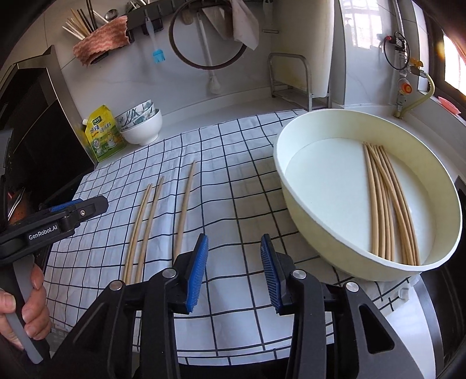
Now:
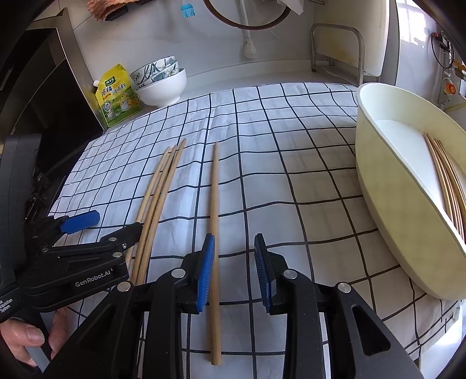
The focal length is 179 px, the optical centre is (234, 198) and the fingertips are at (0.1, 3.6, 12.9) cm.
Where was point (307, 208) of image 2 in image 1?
[245, 221]
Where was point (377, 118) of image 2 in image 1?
[312, 142]
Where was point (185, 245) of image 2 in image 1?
[167, 253]
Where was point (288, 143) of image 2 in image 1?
[237, 174]
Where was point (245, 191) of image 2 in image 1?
[204, 214]
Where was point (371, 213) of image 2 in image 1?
[293, 220]
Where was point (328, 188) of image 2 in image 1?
[262, 207]
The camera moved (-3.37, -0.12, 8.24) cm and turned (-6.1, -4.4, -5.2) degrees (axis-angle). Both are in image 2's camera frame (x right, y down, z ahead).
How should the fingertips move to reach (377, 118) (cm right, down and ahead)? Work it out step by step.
In image 1: (312, 142)
Lens distortion: too large to triangulate
Depth ≈ 17.3 cm
Right of the camera ≈ 20.3 cm
Down from the camera ≈ -11.4 cm
Offset = (right, down, depth) - fingertips = (20.3, -11.4, 17.3) - (0.1, 3.6, 12.9) = (20.2, -15.0, 4.4) cm
If I closed now, would that point be between the fingertips? no
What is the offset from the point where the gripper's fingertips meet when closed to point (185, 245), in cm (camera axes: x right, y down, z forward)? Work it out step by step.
In image 1: (167, 253)
Lens distortion: too large to triangulate
Depth ≈ 14.8 cm
Right of the camera ≈ -4.2 cm
Down from the camera ≈ 4.1 cm
Offset = (right, down, depth) - fingertips = (-4.2, 4.1, 14.8) - (0.1, 3.6, 12.9) = (-4.3, 0.5, 1.9) cm
If I closed now, would that point be between the fingertips? no
